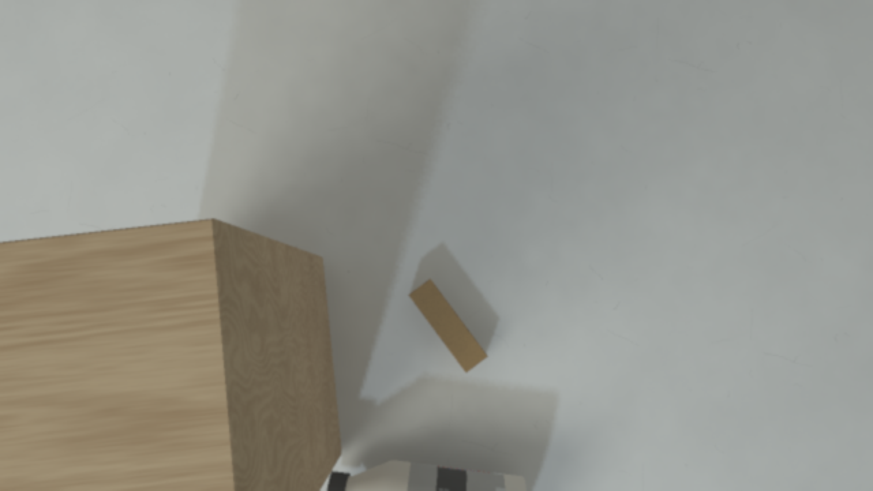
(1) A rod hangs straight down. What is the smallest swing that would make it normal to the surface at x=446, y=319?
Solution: 0°
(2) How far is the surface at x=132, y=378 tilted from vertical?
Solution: 90°
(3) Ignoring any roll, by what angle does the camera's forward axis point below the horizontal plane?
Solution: 85°
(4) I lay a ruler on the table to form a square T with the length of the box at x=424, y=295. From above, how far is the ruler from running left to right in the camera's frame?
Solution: 38°
